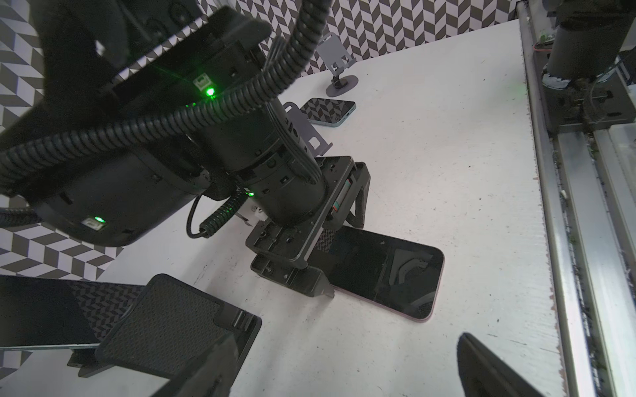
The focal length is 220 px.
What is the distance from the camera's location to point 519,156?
26.3 cm

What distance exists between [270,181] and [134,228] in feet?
0.273

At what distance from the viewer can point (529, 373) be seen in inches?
6.27

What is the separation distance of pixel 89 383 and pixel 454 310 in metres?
0.473

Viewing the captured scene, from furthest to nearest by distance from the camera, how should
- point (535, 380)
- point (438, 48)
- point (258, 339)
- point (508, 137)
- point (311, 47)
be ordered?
point (438, 48) → point (508, 137) → point (258, 339) → point (535, 380) → point (311, 47)

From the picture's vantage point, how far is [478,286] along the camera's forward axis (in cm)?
20.1

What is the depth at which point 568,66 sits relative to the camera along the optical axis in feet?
0.879

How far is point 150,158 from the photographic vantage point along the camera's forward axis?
0.374 feet

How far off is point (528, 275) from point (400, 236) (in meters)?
0.116

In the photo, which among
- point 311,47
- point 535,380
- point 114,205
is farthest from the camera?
point 535,380

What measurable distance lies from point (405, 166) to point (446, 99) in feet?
0.507

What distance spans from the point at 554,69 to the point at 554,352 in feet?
1.045

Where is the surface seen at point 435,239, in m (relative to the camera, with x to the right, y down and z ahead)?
(0.101, 0.023, 0.240)

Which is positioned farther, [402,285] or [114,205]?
[402,285]

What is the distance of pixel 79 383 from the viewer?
30.7 cm

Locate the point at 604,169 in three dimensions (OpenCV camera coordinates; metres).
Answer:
(0.263, -0.046, 0.222)

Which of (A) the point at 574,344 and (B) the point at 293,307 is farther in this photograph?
(B) the point at 293,307

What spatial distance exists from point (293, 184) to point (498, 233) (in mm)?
203

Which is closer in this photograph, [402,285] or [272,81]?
[272,81]

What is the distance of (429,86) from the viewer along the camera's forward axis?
1.355 ft

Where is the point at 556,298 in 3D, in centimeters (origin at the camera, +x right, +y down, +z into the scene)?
(17.4, 6.1, 18.0)

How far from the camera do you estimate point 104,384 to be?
0.952 ft

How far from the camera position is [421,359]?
18.6cm
